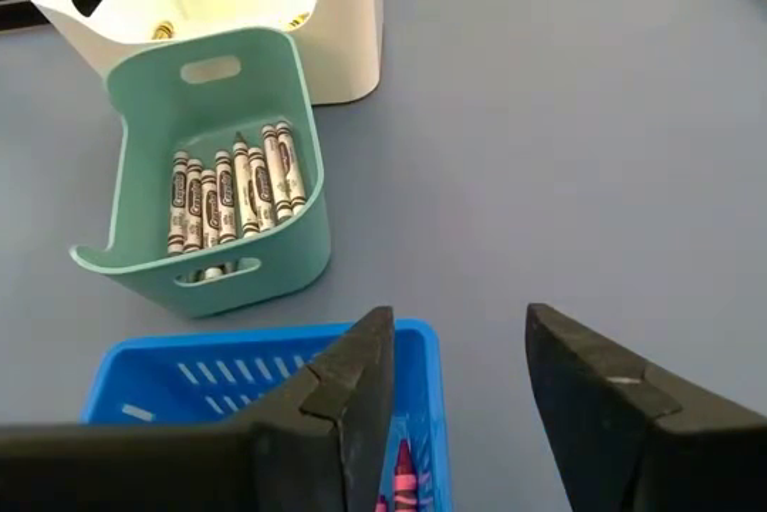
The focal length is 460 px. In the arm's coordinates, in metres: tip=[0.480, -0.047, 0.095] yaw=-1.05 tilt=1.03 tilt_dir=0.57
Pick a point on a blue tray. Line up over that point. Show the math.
Blue tray: pixel (178, 384)
Where the gripper would land: (460, 446)
Error right in the image ~ -0.102 m
Error up in the image ~ 0.013 m
Image right, in the arm's axes = (cos(yaw), sin(yaw)) = (cos(-1.05), sin(-1.05)) = (0.498, -0.867)
Image up, in the arm's axes = (-sin(yaw), cos(yaw)) = (0.867, 0.498)
Move = error right * image right + error up * image up = -0.102 * (0.498, -0.867) + 0.013 * (0.867, 0.498) = (-0.040, 0.095) m
Goal = tip + move = (0.480, -0.047) + (-0.040, 0.095) = (0.440, 0.048) m
Length of the move = sqrt((-0.040)**2 + 0.095**2) = 0.103 m
Lined up already (within 0.02 m)? 0.103 >= 0.02, so no
